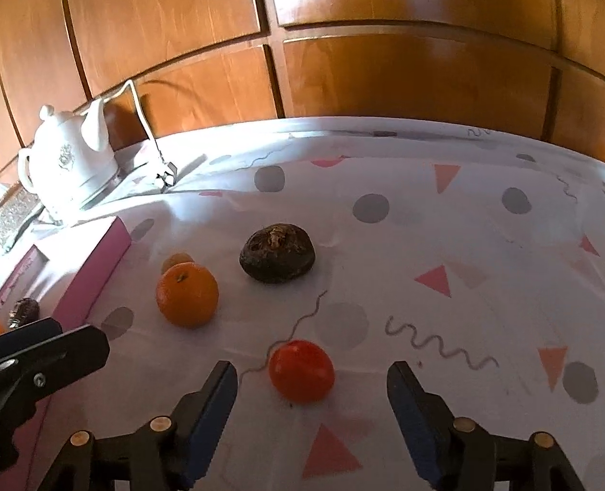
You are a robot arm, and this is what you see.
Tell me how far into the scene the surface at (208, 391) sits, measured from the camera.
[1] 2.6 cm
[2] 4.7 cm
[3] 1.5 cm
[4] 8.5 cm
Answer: [4]
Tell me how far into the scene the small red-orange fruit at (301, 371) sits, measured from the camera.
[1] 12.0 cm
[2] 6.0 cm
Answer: [1]
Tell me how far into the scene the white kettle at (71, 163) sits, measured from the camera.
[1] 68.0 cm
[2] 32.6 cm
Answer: [2]
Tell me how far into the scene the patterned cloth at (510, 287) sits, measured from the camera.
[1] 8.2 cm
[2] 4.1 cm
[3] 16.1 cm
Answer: [3]
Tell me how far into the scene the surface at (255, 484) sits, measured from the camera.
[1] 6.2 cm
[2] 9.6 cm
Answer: [2]
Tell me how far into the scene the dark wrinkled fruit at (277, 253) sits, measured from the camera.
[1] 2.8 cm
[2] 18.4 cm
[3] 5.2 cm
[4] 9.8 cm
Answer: [2]
